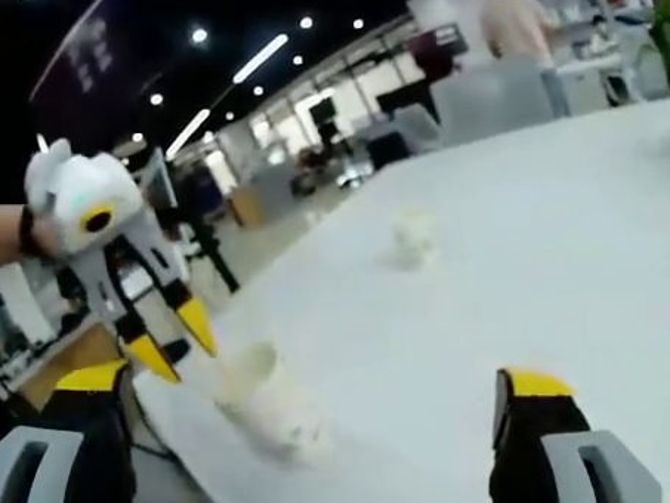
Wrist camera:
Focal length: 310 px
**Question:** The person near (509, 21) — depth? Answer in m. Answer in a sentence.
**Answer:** The person near (509, 21) sits about 1.52 m away.

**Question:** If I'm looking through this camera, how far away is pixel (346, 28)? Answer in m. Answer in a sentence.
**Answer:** I'd estimate 4.43 m.

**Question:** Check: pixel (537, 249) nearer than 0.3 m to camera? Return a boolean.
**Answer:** false

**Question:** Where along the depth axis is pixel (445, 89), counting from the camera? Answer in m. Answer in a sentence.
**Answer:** It's about 1.03 m away.

